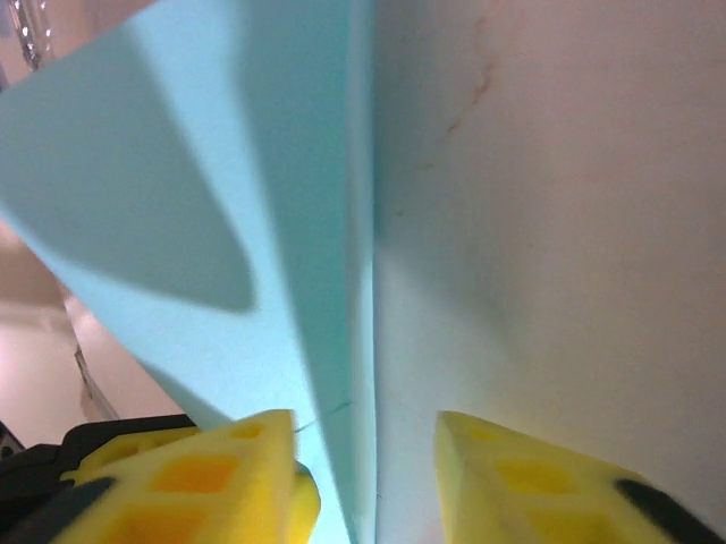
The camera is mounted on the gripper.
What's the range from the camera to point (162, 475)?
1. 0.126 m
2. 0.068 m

2.

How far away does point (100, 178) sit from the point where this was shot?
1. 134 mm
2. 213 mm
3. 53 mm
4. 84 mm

1.

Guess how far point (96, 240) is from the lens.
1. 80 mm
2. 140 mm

2.

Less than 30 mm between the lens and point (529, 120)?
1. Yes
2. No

2.

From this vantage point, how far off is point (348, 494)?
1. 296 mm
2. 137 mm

2.

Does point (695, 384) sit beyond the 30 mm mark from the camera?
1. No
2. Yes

2.

